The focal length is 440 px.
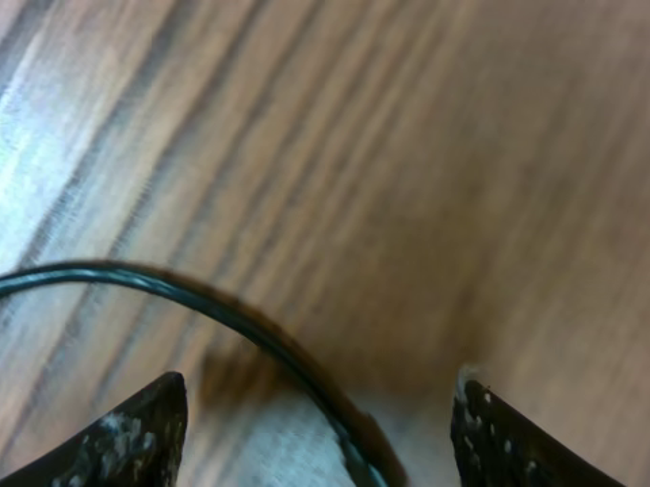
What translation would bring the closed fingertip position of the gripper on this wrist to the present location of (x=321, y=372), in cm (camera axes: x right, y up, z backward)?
(0.0, 0.2, -1.2)

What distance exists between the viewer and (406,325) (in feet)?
0.357

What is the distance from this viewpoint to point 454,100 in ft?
0.342

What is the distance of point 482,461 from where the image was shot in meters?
0.080

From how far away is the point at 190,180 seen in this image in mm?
99

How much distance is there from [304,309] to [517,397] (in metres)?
0.062

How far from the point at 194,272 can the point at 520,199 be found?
81mm

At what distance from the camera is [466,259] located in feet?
0.358

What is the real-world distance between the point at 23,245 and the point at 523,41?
0.407ft

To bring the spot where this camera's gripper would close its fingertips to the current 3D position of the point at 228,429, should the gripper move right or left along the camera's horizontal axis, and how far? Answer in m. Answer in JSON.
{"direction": "left", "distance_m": 0.023}

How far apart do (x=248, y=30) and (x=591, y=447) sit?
139 mm

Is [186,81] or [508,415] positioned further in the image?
[186,81]

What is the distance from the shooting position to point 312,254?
0.341ft

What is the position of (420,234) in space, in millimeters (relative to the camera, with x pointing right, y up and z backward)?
(23, 2, -107)

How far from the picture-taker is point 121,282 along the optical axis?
0.097 meters

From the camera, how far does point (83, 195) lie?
0.096 meters

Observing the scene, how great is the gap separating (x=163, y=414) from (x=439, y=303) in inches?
2.64

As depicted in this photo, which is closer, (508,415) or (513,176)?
(508,415)

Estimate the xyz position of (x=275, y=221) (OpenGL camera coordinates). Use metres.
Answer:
(-0.011, 0.005, -0.102)

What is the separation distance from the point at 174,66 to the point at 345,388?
3.33 inches

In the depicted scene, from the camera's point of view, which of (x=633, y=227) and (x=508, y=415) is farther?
(x=633, y=227)

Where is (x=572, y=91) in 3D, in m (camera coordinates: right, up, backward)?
(0.061, 0.038, -0.108)

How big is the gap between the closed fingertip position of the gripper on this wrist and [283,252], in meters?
0.034

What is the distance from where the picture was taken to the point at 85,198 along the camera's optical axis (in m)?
0.096

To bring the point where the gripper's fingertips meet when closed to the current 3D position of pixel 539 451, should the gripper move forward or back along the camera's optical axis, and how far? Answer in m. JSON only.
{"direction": "back", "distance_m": 0.032}
